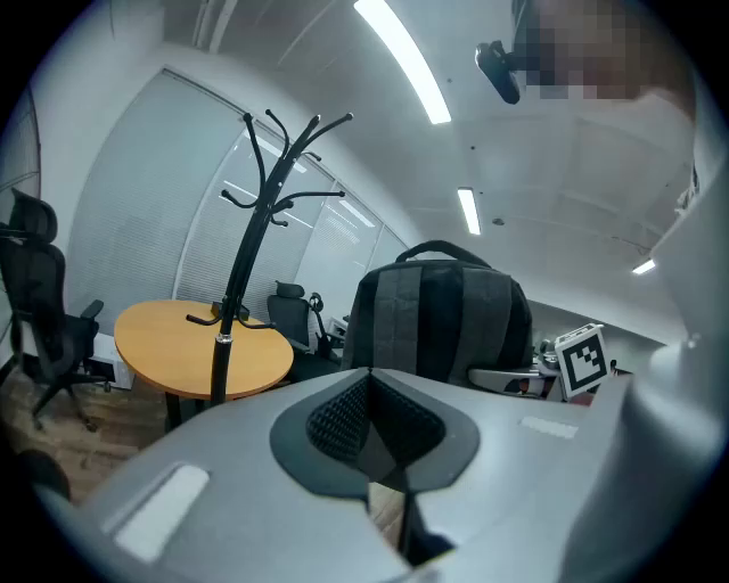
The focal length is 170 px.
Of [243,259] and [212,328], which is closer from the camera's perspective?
[243,259]

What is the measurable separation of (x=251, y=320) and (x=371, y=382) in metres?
1.379

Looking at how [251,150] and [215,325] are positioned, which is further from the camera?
[251,150]

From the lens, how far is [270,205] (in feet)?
1.307

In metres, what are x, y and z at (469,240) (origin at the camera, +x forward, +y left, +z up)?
(3.516, -2.355, 1.093)

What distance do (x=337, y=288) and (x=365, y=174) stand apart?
1585 millimetres

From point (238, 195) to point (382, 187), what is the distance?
194.2 centimetres

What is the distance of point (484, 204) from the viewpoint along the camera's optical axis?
272.5 cm

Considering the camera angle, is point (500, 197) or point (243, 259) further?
point (500, 197)

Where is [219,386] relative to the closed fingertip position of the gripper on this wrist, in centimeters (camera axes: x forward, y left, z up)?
(26.0, 43.9, -23.5)

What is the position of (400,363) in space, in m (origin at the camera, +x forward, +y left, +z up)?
(0.217, -0.045, -0.101)

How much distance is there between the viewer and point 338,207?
76.05 inches

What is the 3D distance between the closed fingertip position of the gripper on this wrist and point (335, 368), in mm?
1577

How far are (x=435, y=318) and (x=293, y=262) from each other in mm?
1735

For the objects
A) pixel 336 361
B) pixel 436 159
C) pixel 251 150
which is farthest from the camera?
pixel 436 159

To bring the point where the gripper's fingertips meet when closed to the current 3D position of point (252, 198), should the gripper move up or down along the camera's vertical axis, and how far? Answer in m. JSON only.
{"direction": "up", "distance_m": 0.833}

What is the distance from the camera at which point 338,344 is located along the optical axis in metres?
2.099

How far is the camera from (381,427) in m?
0.091

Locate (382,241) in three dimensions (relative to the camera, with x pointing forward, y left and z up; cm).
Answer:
(267.0, -24.5, 74.3)

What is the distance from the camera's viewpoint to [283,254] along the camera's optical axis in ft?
5.205

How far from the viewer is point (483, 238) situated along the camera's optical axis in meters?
3.307

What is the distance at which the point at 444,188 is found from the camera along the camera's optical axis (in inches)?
102.60

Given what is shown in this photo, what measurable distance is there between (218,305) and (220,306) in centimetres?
1.9

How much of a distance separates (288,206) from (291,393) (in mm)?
392

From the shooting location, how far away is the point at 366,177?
6.872ft

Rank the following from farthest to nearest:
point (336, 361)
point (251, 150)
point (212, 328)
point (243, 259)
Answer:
point (336, 361) → point (251, 150) → point (212, 328) → point (243, 259)

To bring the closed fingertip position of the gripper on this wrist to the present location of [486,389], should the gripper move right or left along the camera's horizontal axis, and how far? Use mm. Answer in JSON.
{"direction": "right", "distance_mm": 152}
